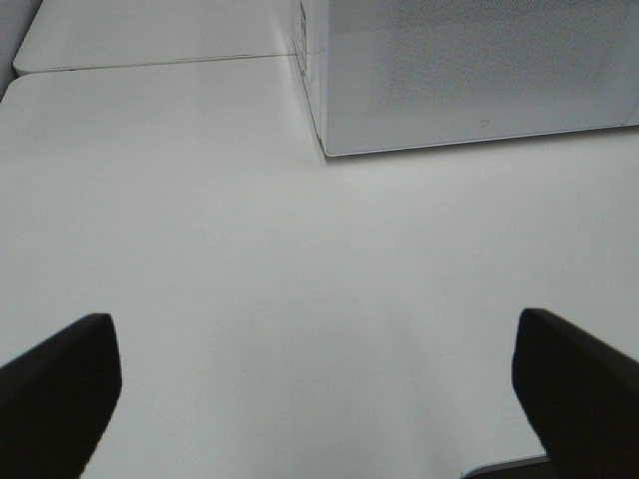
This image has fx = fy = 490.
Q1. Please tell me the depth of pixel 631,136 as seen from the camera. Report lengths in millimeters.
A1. 547 mm.

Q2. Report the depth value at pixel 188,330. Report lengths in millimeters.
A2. 406 mm.

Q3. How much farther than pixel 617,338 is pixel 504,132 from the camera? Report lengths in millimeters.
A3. 143 mm.

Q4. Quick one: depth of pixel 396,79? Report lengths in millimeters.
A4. 462 mm.

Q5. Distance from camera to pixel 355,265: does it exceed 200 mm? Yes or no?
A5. Yes.

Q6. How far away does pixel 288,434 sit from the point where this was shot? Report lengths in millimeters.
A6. 349 mm.

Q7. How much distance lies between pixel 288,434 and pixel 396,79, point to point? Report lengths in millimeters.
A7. 319 mm.

